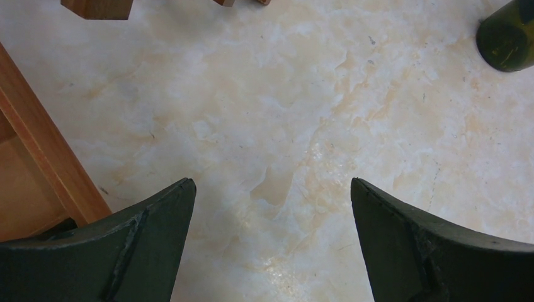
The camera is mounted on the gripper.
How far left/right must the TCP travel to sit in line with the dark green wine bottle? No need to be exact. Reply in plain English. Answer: Something like 249 millimetres right.
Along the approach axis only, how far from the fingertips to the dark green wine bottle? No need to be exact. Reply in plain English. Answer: The dark green wine bottle: 199 millimetres.
